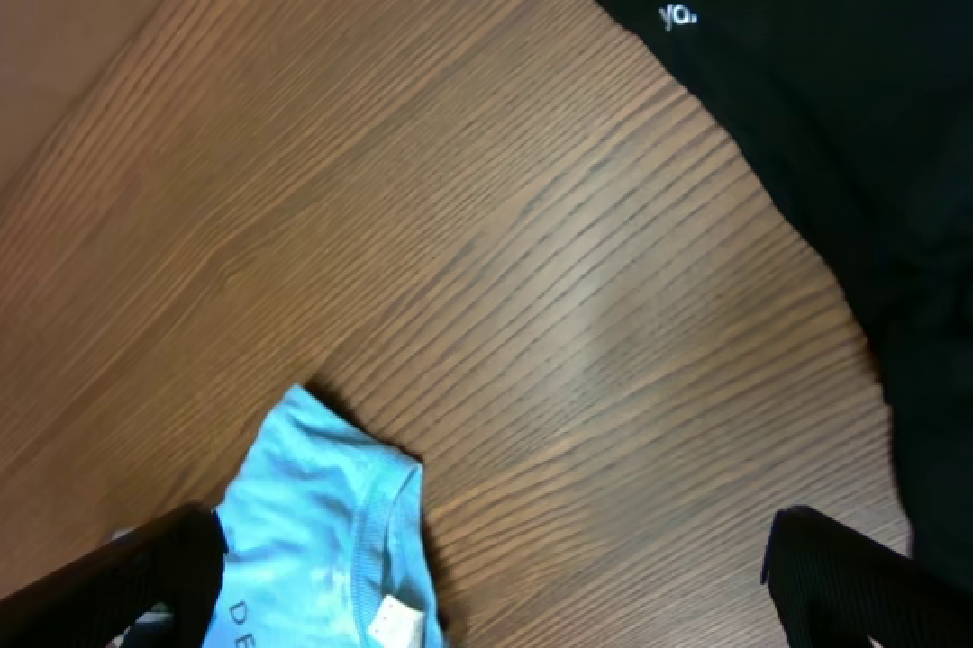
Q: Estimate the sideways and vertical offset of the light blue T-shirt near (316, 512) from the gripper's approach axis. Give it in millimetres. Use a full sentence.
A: The sideways and vertical offset from the gripper's axis to the light blue T-shirt near (316, 512) is 110 millimetres to the left and 183 millimetres down.
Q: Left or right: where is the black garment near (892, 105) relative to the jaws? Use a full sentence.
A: For alignment with the black garment near (892, 105), the direction of travel is right.
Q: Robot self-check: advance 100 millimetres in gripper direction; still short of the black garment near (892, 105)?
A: Yes.
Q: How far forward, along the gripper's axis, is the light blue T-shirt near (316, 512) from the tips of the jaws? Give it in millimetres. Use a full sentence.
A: Along the gripper's pointing direction, the light blue T-shirt near (316, 512) lies ahead of the fingertips by 203 millimetres.
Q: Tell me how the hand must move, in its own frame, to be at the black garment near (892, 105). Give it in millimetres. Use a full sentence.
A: Using the gripper's own axes, the move from the fingertips to the black garment near (892, 105) is 175 millimetres to the right, 52 millimetres up and 203 millimetres forward.
